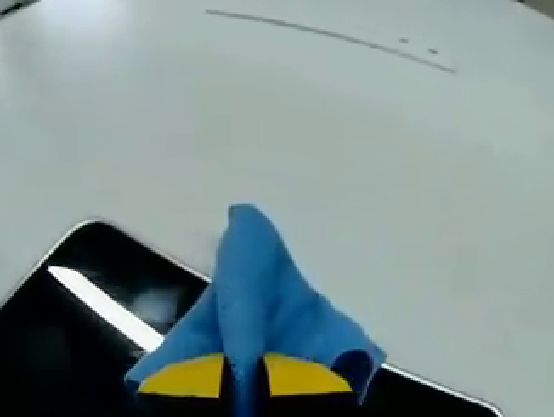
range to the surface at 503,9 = 53.9cm.
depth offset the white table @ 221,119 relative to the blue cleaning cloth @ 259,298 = 12.0cm.
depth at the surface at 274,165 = 20.7cm.
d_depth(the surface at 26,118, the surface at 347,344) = 12.3cm.
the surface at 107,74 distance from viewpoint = 28.2cm.
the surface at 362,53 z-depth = 31.4cm.
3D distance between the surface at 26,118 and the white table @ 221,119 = 17.1cm.
